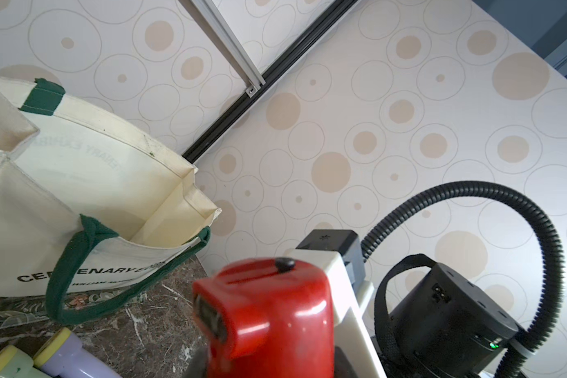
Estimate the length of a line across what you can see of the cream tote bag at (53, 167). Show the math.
True size ≈ 21.9 cm
Edge pixels: (23, 296), (71, 96)
Size in pixels = sqrt((71 - 23)^2 + (296 - 96)^2) = 206 px
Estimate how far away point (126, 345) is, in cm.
44.2
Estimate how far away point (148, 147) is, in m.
0.45
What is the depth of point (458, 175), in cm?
64.7
